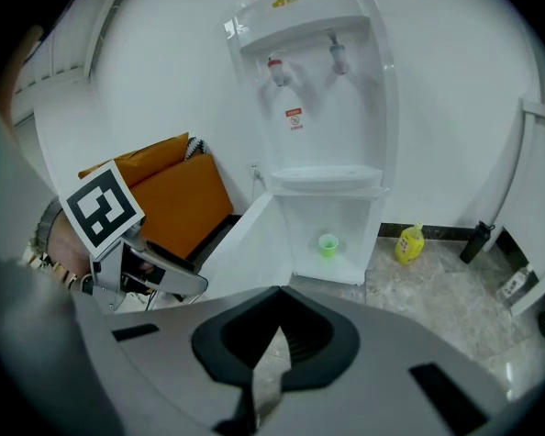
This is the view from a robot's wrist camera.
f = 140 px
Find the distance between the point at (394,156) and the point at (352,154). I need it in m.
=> Around 0.084 metres.
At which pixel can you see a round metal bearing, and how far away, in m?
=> I don't see any round metal bearing in this image.
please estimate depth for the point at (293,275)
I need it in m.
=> The point at (293,275) sits about 0.576 metres away.
